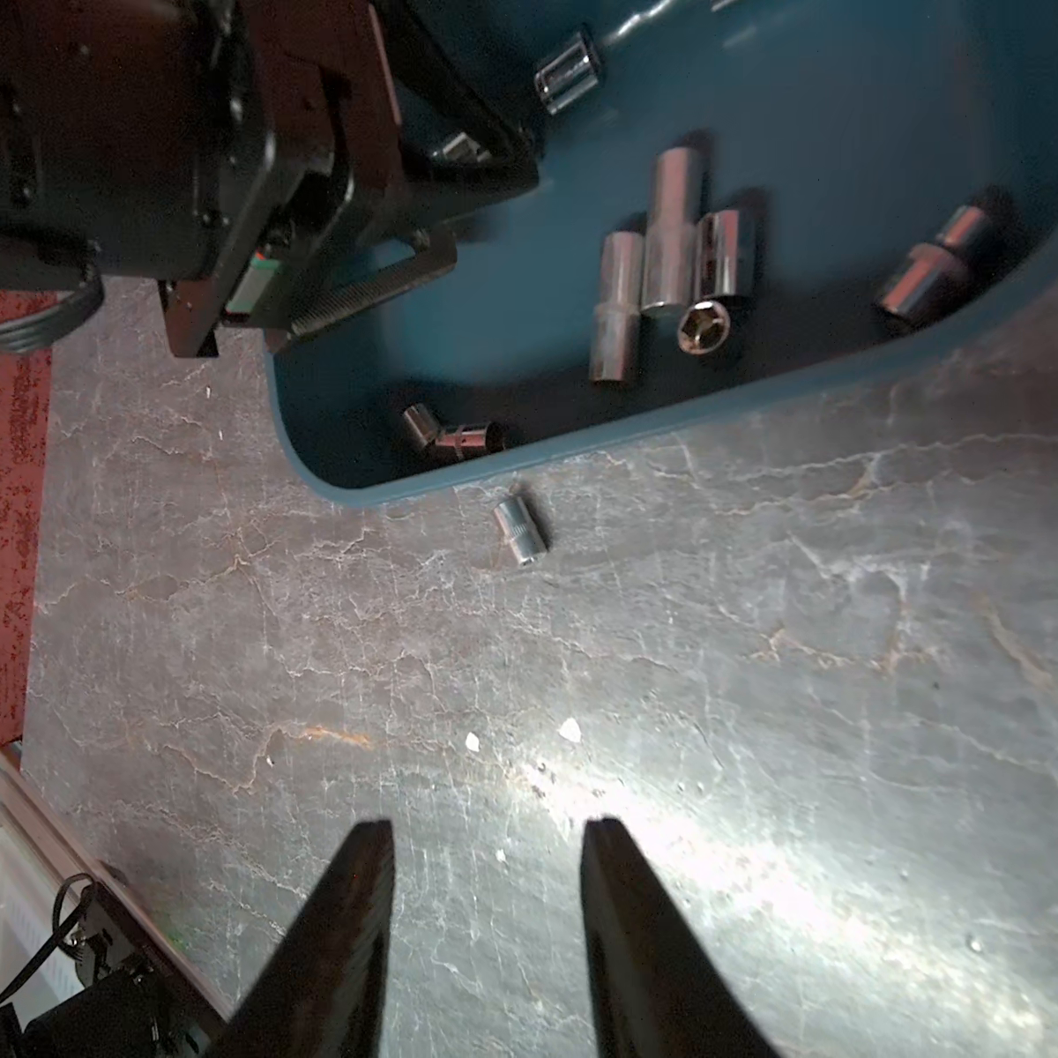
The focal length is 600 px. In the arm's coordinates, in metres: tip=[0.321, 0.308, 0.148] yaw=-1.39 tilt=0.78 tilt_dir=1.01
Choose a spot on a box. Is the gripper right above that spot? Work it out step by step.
Box: at (834, 112)
Where the gripper would land: (710, 689)
Error right in the picture ~ 0.039 m
Error up in the picture ~ 0.170 m
Picture right, in the arm's axes = (cos(yaw), sin(yaw)) = (cos(-1.39), sin(-1.39)) = (0.180, -0.984)
Picture up, in the arm's axes = (-sin(yaw), cos(yaw)) = (0.984, 0.180)
Move = error right * picture right + error up * picture up = 0.039 * (0.180, -0.984) + 0.170 * (0.984, 0.180) = (0.174, -0.008) m
New position = tip + move = (0.321, 0.308) + (0.174, -0.008) = (0.495, 0.300) m
Length of the move = sqrt(0.174**2 + (-0.008)**2) = 0.174 m
Lined up (within 0.02 m)? 0.174 >= 0.02, so no
